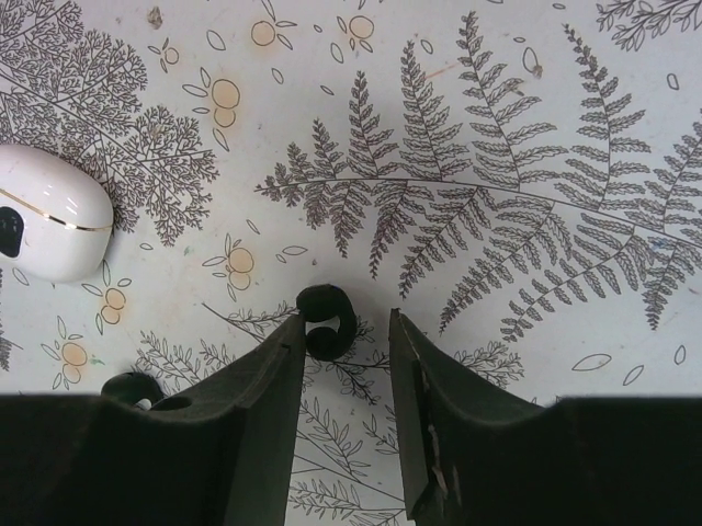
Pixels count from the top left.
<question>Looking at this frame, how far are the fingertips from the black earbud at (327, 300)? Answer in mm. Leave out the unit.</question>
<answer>12</answer>
